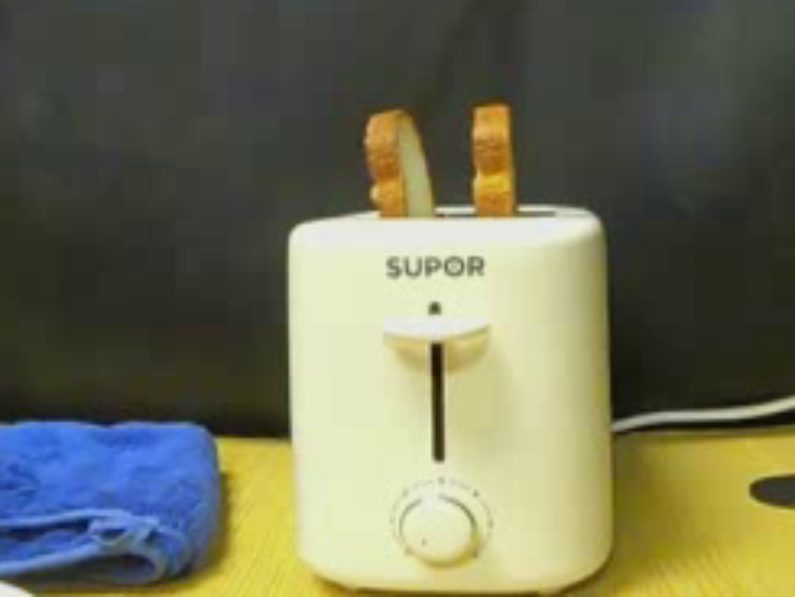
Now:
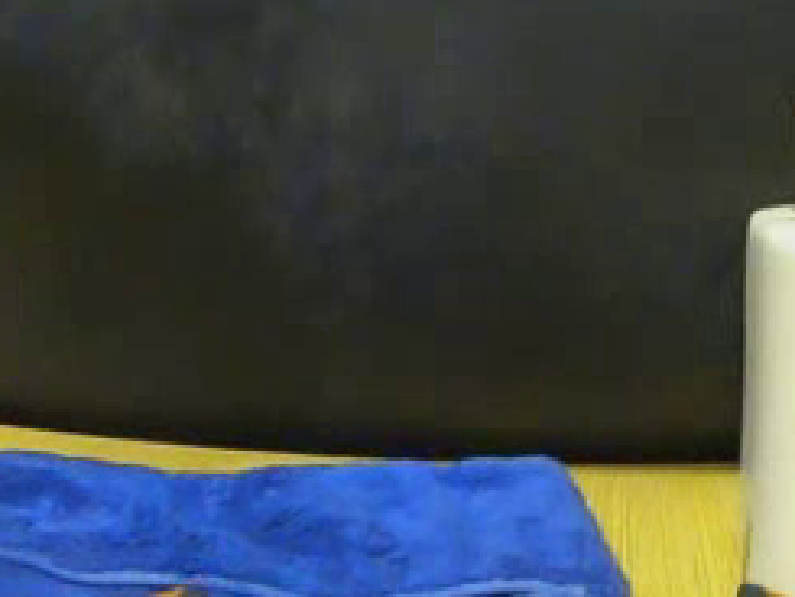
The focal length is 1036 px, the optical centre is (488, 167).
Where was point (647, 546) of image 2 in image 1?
[259, 500]
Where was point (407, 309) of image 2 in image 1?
[87, 296]
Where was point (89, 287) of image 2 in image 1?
out of view
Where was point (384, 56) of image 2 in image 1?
[62, 77]
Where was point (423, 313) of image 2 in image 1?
[100, 299]
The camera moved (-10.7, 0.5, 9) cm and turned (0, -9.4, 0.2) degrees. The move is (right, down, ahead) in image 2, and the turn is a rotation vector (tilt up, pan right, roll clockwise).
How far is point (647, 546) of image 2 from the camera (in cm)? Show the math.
Match in image 1: (259, 500)
Lens distortion: too large to triangulate
Estimated depth: about 45.3 cm
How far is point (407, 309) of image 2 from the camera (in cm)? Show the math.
Match in image 1: (87, 296)
Lens distortion: too large to triangulate
Estimated depth: about 57.9 cm
